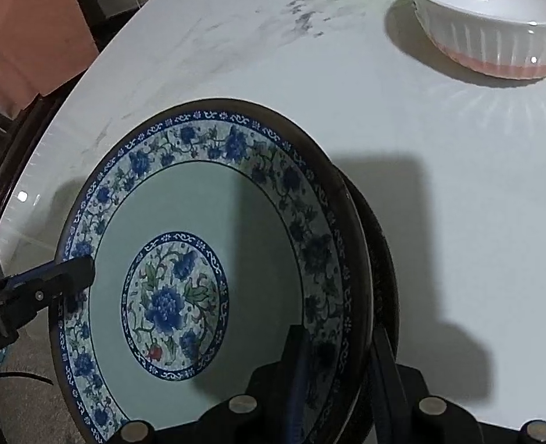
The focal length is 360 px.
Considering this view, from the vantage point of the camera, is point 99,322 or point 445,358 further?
point 99,322

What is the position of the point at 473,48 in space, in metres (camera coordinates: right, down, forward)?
(0.091, -0.085, 0.136)

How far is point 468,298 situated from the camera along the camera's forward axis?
0.132m

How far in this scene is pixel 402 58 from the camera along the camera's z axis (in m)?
0.200

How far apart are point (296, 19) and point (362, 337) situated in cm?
26.0

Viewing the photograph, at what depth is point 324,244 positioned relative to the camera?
12.1 centimetres

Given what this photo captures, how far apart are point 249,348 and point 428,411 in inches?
3.35

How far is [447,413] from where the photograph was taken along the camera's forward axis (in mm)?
64

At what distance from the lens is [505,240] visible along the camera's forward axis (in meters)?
0.134

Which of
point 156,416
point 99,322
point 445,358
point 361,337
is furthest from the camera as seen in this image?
point 99,322

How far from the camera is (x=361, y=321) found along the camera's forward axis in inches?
4.13

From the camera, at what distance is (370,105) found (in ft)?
0.638

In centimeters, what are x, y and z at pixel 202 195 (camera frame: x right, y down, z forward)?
(-3.2, -1.2, 16.2)

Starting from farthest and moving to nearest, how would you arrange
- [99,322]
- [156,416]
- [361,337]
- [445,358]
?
[99,322] → [156,416] → [445,358] → [361,337]

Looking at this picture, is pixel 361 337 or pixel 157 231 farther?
pixel 157 231

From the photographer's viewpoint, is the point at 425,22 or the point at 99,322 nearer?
the point at 425,22

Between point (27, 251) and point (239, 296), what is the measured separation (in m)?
0.322

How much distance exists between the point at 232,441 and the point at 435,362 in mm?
101

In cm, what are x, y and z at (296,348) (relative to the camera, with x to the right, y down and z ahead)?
(0.6, 3.7, 10.0)

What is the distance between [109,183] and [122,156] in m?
0.016

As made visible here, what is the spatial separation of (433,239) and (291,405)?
10.6cm

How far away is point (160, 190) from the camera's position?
17.4cm

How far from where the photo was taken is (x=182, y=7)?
0.390m
